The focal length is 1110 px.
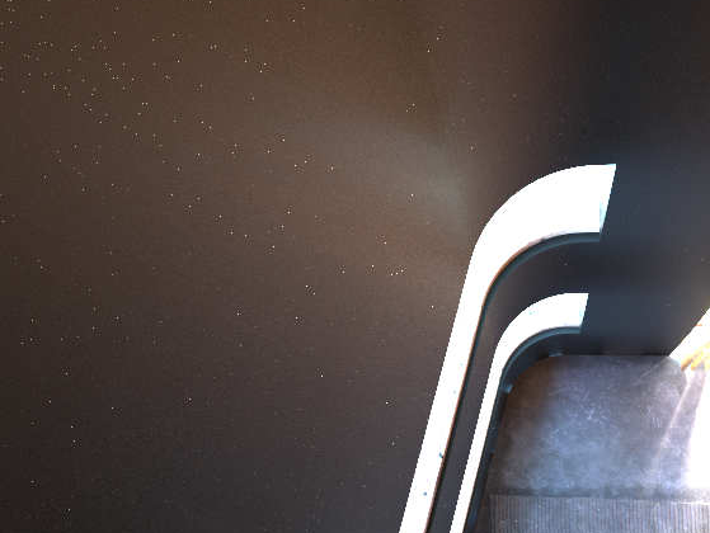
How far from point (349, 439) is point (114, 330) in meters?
1.88

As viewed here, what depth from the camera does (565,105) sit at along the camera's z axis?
433 centimetres

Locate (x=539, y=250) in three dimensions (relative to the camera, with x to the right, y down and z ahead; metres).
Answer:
(1.06, -0.10, 6.58)

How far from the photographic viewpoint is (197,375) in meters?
1.75

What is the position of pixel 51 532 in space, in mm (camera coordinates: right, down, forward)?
(-367, 319, 1367)

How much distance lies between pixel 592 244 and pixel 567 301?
15.3ft

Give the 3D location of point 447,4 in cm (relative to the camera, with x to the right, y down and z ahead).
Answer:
(24, -69, 289)

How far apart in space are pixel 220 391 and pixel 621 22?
2290mm

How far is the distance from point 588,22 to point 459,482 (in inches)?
178

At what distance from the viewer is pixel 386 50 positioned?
8.07 feet

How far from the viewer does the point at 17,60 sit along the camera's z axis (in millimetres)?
1000

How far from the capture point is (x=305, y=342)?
240 cm

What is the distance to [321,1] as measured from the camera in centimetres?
189

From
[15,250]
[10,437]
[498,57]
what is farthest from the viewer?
[498,57]

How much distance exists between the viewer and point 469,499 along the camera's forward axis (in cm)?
948

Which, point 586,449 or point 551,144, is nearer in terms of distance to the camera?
point 551,144

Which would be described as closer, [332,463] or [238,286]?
[238,286]

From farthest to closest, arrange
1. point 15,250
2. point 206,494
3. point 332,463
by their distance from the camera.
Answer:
1. point 332,463
2. point 206,494
3. point 15,250

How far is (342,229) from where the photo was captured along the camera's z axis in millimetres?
2471

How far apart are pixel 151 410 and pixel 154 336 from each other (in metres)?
0.13

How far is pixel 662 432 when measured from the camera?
11.0m

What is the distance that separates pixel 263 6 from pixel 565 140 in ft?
10.8
